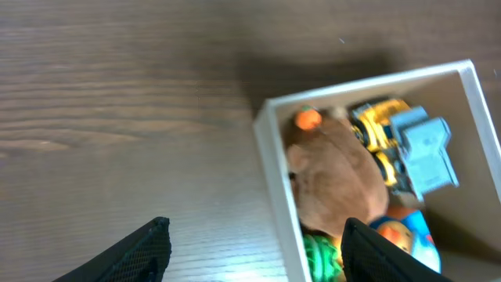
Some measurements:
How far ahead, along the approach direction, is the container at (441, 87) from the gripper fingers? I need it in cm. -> about 17.1 cm
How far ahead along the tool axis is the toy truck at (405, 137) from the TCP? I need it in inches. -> about 5.4 in
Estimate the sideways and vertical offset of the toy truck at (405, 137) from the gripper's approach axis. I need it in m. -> 0.139 m right, 0.025 m down
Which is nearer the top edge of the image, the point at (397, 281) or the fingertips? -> the fingertips
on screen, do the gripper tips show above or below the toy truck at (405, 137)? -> below
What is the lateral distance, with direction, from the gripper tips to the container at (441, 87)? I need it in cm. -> 18.3 cm right
